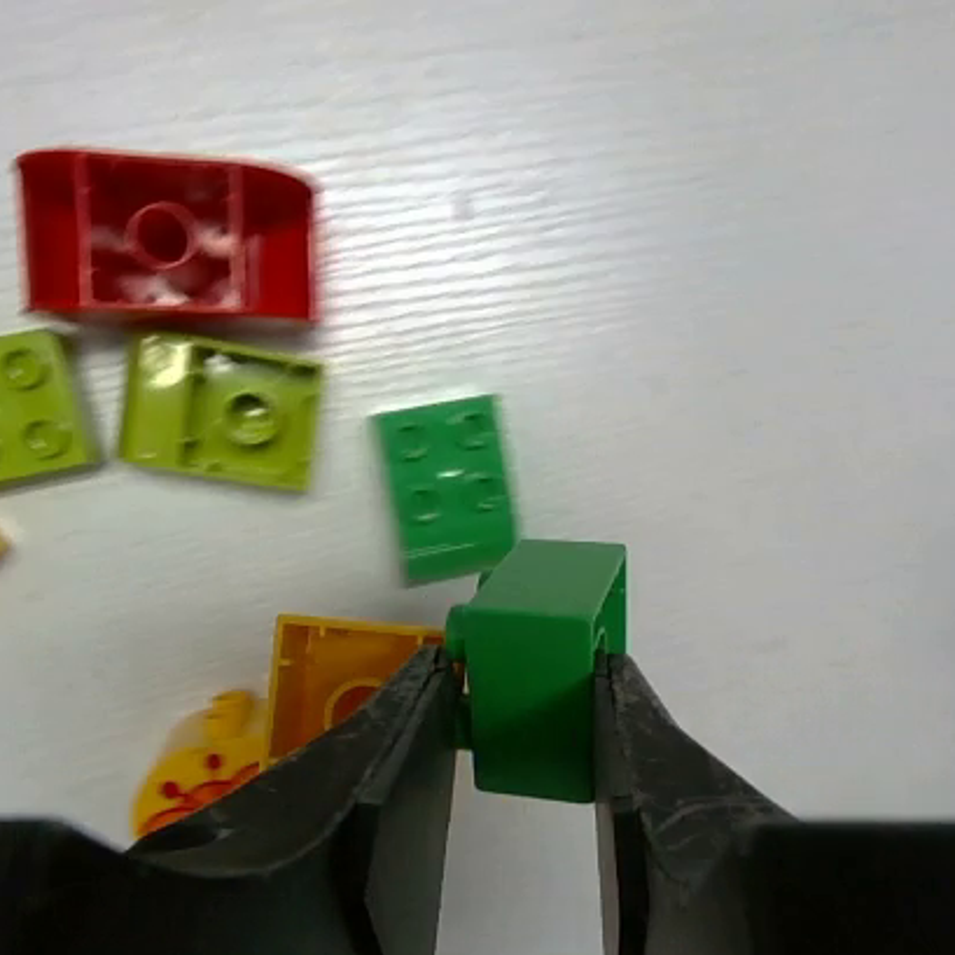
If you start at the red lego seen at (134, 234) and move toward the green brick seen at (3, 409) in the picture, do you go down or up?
Down
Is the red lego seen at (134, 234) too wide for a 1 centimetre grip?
Yes
